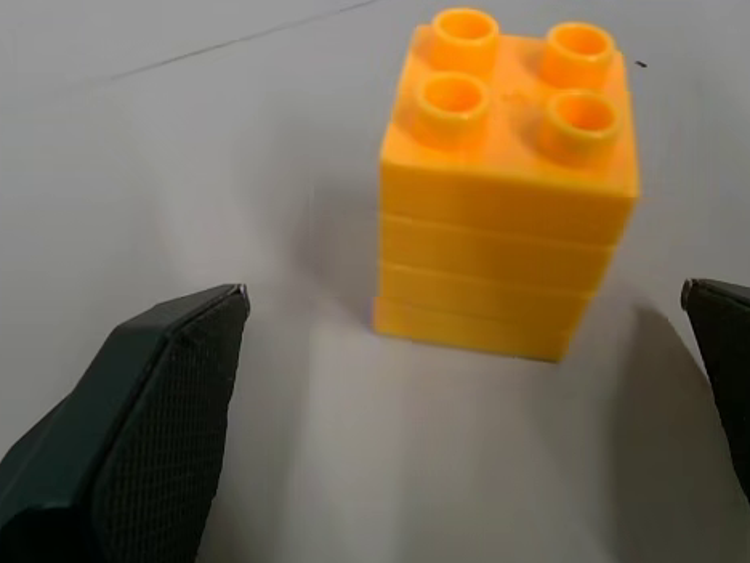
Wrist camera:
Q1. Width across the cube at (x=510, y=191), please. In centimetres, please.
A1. About 3.1 centimeters.

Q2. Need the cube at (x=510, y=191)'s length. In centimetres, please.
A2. About 4.8 centimeters.

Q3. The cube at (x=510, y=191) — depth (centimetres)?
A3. About 7.8 centimeters.

